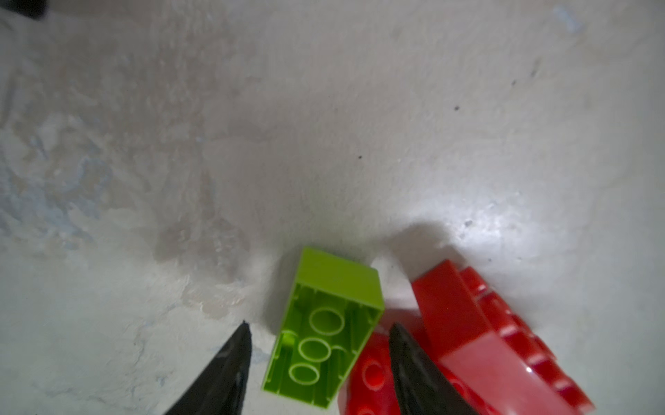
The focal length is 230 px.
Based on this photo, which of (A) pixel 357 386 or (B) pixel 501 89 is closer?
(B) pixel 501 89

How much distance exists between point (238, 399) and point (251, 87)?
9.9 cm

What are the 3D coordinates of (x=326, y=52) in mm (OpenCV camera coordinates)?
(2, -42, 71)

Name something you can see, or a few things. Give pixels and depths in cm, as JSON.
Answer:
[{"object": "green brick", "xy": [334, 283], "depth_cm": 8.1}, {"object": "table", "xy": [324, 108], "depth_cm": 7.7}, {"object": "red bricks", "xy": [464, 323], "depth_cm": 7.3}]

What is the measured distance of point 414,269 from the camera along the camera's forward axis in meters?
0.098

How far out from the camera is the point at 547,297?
97 millimetres

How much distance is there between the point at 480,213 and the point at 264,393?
0.155m

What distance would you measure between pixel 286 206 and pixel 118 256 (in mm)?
89

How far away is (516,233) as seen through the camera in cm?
8.7

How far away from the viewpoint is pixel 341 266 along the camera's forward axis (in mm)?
89

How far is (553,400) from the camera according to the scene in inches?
2.94

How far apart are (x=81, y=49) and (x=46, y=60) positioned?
1.5cm

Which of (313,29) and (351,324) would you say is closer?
(313,29)

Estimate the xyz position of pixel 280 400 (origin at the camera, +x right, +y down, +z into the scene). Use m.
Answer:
(-0.024, 0.118, 0.147)

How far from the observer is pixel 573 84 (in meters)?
0.068

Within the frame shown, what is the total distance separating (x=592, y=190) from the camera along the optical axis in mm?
79

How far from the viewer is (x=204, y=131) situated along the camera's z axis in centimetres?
8.4
